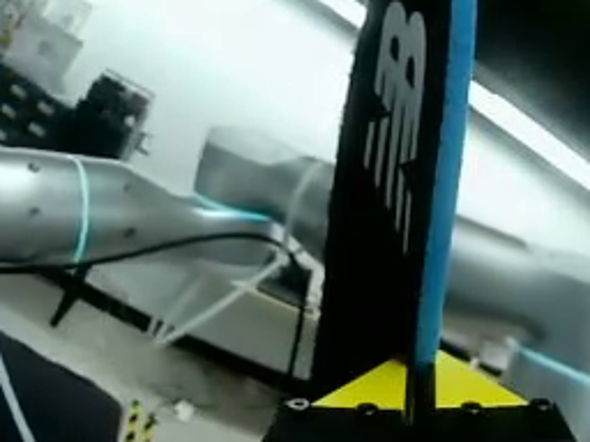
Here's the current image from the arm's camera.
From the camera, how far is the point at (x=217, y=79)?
2.99 m

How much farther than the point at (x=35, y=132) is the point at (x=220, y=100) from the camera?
0.54 m

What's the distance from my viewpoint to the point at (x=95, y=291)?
3.10 m

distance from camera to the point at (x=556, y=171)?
3.54 m

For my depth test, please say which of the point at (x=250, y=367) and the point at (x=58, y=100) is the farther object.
the point at (x=250, y=367)

